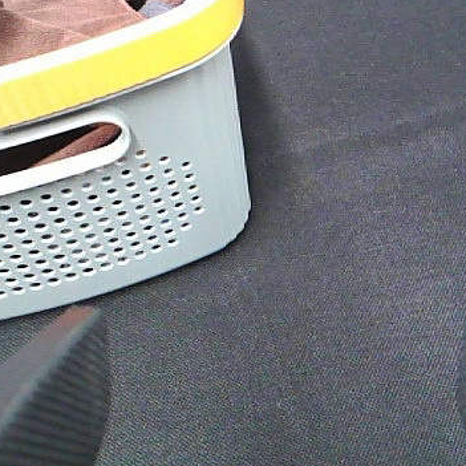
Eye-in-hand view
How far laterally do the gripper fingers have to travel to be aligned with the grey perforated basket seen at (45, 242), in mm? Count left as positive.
+125

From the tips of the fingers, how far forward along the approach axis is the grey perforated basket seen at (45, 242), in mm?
223

